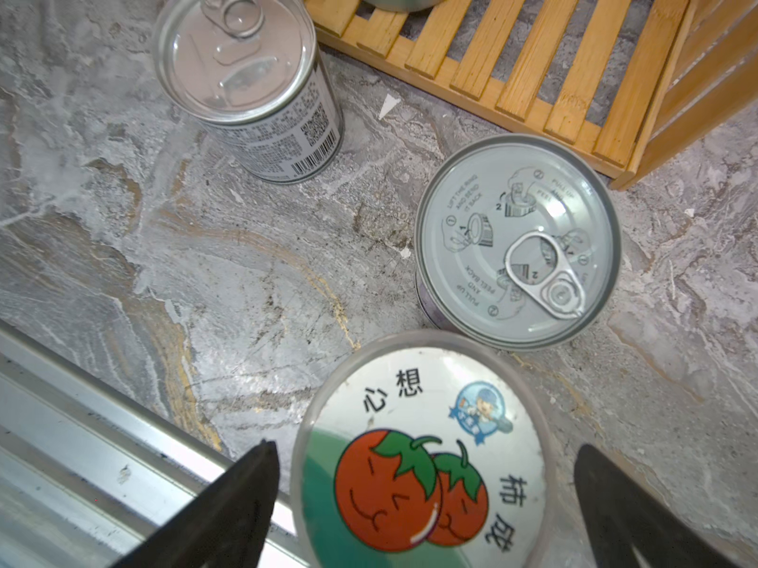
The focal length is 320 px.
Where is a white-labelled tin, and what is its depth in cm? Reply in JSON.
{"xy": [237, 56], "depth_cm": 15.1}
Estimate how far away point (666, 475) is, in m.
0.181
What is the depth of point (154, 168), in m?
0.204
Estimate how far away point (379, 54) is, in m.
0.195
